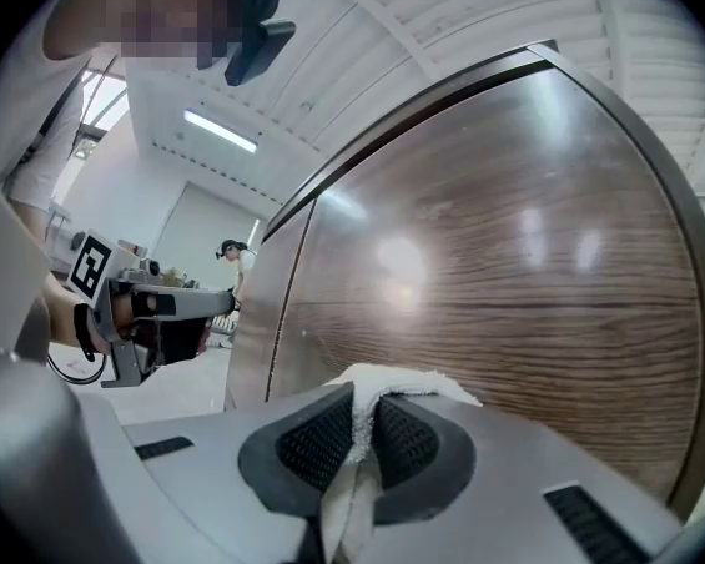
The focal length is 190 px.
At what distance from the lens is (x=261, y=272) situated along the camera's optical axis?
18.86 inches

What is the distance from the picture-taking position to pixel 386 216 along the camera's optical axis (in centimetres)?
16.5

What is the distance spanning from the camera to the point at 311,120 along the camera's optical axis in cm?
212.8

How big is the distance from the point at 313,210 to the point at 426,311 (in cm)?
28.1

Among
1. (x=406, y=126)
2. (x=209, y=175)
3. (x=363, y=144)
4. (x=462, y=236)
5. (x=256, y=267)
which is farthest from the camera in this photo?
(x=209, y=175)

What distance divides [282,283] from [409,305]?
0.255 metres

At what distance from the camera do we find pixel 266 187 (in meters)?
3.751

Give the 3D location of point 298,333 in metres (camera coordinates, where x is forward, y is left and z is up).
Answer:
(0.223, 0.066, -0.063)

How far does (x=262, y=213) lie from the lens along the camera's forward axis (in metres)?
4.155

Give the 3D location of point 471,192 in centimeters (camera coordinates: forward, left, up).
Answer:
(10.6, -7.8, 6.0)

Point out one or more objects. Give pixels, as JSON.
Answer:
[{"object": "soft white terry cloth", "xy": [396, 383]}]

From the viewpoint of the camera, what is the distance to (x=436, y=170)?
0.135 meters

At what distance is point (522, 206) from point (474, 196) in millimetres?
32

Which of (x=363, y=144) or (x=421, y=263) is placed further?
(x=363, y=144)

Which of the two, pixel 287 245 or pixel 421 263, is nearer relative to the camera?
pixel 421 263

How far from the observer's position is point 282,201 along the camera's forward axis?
13.689ft

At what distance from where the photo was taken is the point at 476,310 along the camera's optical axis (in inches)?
3.37

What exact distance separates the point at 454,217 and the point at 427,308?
0.206ft
